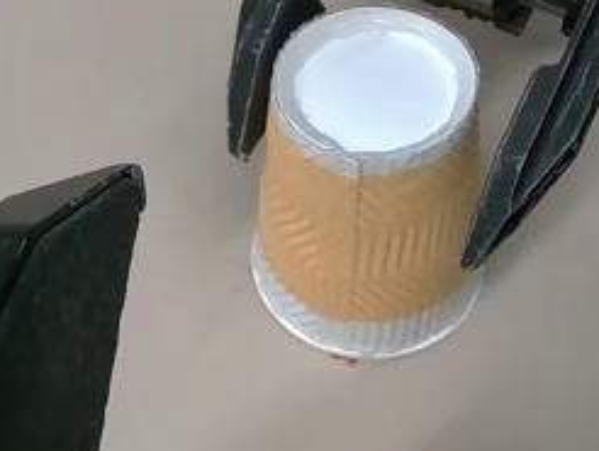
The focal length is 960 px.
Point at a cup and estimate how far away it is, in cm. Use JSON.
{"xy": [368, 196], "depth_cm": 23.5}
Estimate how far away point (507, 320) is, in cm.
28.2
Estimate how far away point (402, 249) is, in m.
0.251
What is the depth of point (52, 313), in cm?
7.7
